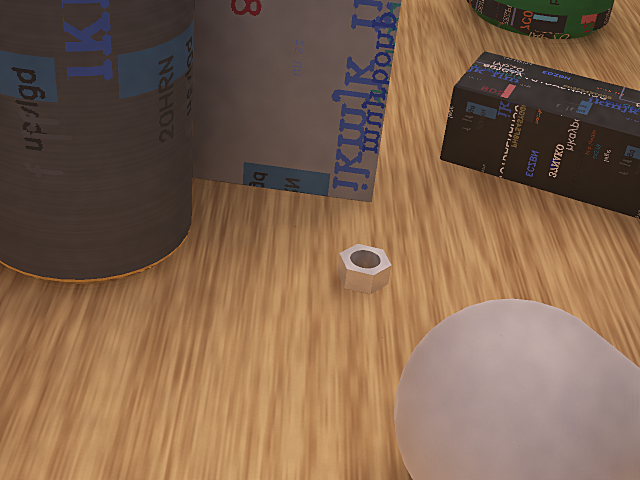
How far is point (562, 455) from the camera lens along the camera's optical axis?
19.5cm

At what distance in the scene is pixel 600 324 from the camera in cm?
30.5

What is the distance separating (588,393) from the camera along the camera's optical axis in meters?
0.199

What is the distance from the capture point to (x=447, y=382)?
205 mm

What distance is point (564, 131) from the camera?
35.9 cm

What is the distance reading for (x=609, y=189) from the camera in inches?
14.28

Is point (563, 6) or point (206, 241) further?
point (563, 6)

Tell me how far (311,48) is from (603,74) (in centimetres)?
22.7

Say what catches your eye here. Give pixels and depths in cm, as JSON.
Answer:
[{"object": "nut", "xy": [364, 268], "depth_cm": 30.5}]

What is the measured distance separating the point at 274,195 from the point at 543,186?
11.3cm

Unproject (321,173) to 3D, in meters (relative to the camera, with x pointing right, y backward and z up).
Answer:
(0.001, -0.350, 0.026)

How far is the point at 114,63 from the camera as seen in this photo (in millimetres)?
253

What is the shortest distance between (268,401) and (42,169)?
0.096m

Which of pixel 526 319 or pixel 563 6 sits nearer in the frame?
pixel 526 319

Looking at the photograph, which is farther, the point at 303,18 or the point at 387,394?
the point at 303,18

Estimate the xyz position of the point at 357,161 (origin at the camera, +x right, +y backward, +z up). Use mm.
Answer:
(14, -345, 30)

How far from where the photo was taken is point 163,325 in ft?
0.933

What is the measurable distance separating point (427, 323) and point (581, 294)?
6.2cm
